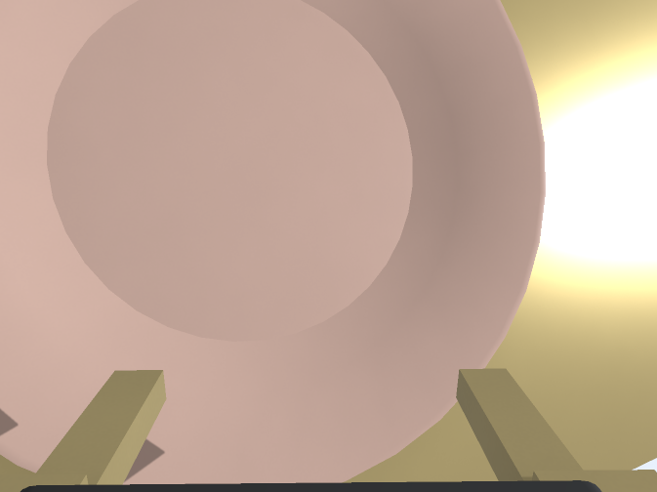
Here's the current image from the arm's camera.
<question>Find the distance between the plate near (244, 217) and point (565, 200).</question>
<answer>16.1 cm.</answer>
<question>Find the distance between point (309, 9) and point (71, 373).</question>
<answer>16.5 cm.</answer>
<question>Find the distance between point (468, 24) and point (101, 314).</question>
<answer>18.6 cm.</answer>
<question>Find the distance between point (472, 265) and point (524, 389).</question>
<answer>7.2 cm.</answer>
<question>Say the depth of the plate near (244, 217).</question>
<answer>17.4 cm.</answer>
